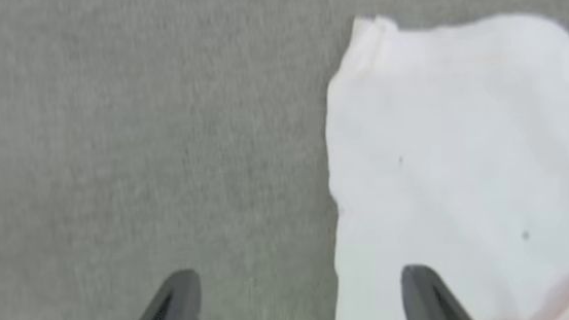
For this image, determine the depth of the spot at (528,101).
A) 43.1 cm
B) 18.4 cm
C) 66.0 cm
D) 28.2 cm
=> B
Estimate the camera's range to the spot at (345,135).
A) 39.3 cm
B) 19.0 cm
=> B
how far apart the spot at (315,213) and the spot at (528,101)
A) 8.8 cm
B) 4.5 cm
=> A
